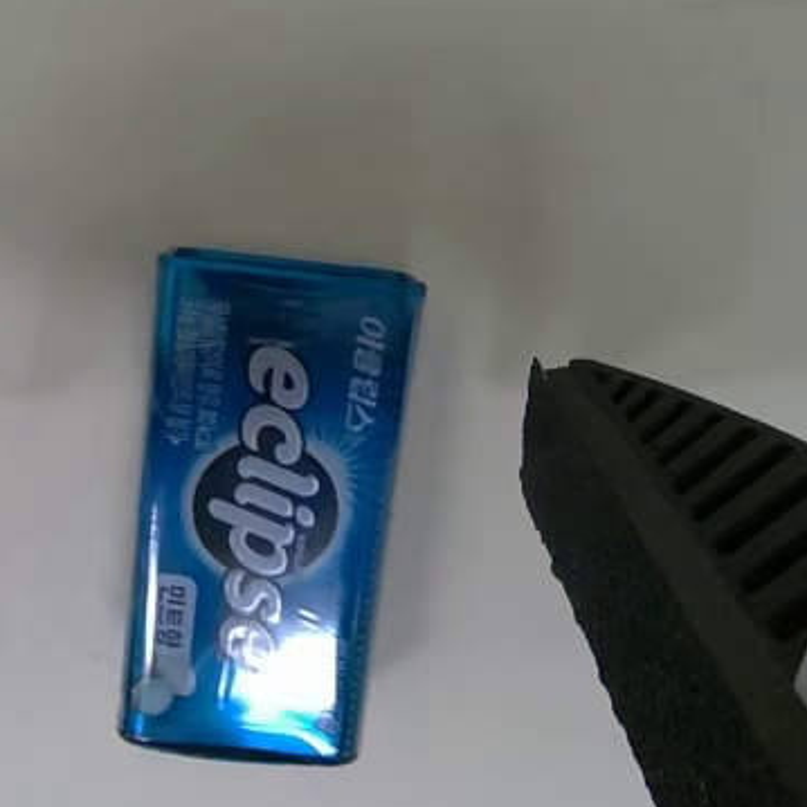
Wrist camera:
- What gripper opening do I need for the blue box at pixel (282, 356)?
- 1.4 in or so.
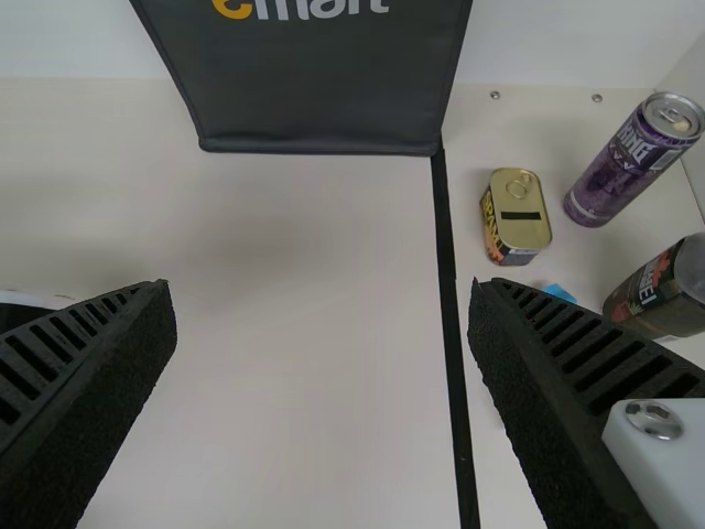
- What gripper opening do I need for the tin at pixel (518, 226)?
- 2.5 in or so.
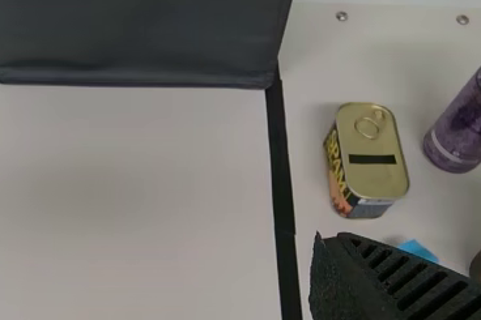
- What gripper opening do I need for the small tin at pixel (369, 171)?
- 2.5 in or so.
